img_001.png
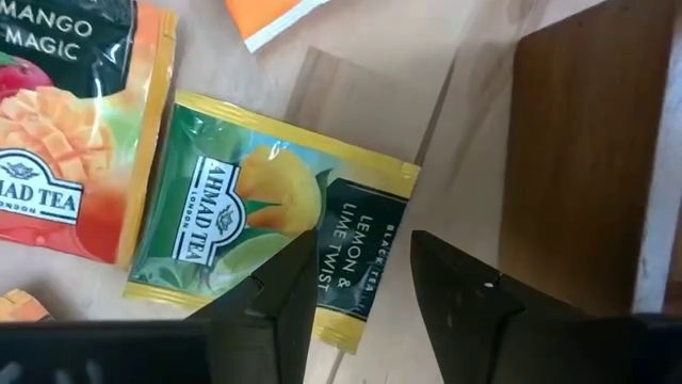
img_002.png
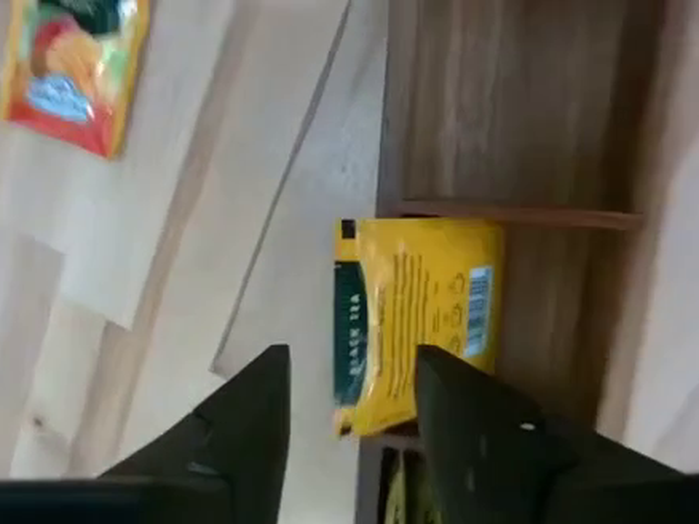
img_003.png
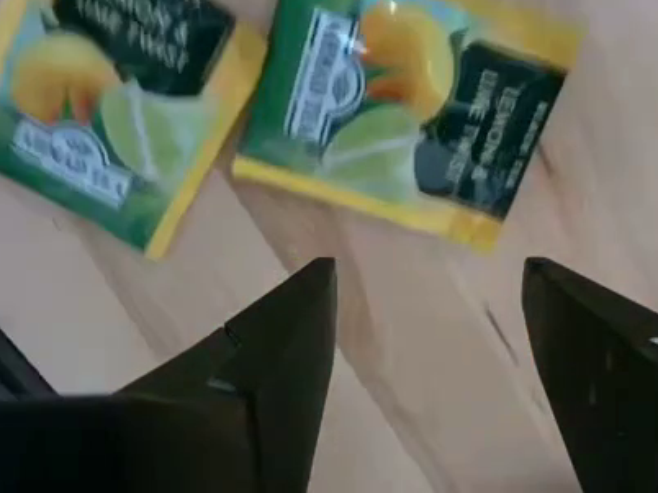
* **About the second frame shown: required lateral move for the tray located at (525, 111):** Right
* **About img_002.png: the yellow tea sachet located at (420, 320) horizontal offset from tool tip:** Right: 2.3 cm
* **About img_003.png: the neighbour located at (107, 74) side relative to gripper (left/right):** Left
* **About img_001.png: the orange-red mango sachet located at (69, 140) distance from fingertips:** 9.4 cm
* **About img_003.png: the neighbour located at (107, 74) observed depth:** 13.9 cm
